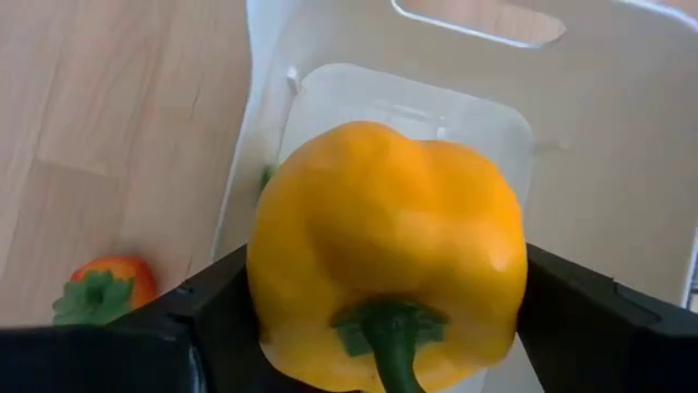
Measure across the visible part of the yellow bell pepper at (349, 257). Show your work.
Real size ≈ 6.2 cm
Edge pixels: (247, 257), (526, 257)
Size in the image = 526 - 247 = 279 px
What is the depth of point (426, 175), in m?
0.079
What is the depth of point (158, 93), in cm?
16.9
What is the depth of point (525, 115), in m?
0.174
